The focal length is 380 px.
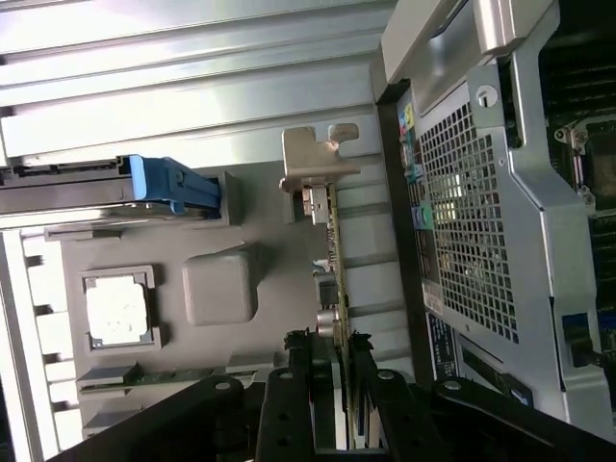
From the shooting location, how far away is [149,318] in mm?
286

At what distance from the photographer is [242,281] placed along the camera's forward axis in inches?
6.18

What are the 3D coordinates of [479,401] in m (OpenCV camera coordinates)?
(0.043, 0.042, 0.094)

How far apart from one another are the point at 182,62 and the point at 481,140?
0.780 feet

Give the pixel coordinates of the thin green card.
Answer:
[334,242]

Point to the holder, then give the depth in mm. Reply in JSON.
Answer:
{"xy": [221, 232], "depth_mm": 295}

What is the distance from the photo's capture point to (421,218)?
0.877ft

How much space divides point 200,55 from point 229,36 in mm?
27

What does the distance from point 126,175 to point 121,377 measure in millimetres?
192

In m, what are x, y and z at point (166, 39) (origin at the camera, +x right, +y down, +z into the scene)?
(-0.110, -0.155, 0.296)

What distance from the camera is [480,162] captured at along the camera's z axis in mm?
171

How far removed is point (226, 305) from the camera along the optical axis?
0.157 meters

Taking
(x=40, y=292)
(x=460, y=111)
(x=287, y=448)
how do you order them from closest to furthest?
1. (x=287, y=448)
2. (x=460, y=111)
3. (x=40, y=292)

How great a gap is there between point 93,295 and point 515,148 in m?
0.286

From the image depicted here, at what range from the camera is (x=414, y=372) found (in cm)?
29.3

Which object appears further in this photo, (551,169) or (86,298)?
(86,298)

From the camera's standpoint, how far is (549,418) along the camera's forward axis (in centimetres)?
8.6

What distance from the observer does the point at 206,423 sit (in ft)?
0.306

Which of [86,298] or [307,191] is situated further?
[86,298]
